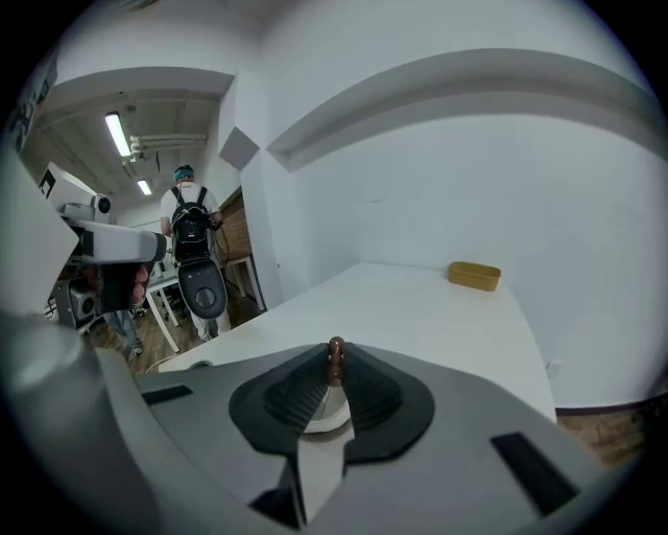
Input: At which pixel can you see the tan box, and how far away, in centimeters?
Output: <474, 275>, 38 centimetres
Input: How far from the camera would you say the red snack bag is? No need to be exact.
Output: I don't see the red snack bag anywhere in the frame.
